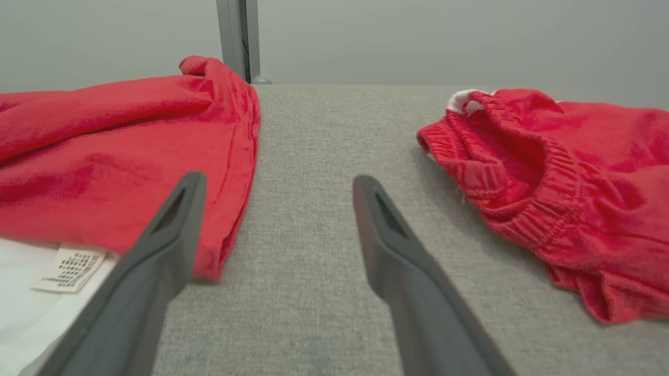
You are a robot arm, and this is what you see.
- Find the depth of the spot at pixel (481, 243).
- ~20.1 cm.
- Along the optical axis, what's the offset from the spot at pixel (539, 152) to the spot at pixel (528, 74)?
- ~45.4 cm.
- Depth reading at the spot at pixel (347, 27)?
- ~59.5 cm.
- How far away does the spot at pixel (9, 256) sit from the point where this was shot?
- ~16.2 cm.
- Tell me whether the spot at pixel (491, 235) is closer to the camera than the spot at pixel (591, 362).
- Nope.
